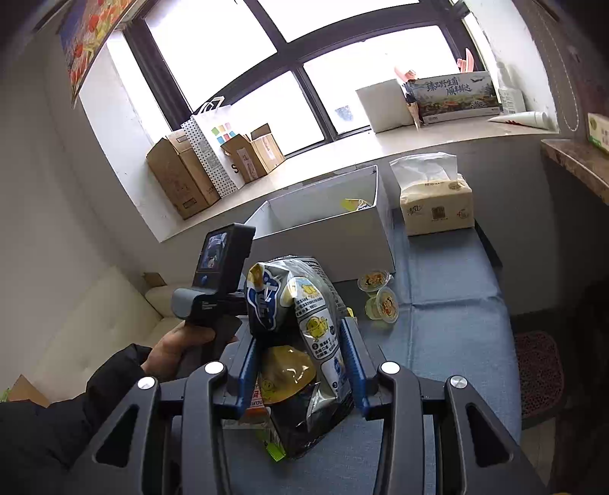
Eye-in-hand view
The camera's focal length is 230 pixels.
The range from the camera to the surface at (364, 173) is 460 mm.
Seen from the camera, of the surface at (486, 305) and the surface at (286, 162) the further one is the surface at (286, 162).
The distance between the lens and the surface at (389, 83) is 576 mm.
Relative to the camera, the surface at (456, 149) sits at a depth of 366 mm.
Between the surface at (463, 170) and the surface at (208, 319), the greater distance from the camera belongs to the surface at (463, 170).
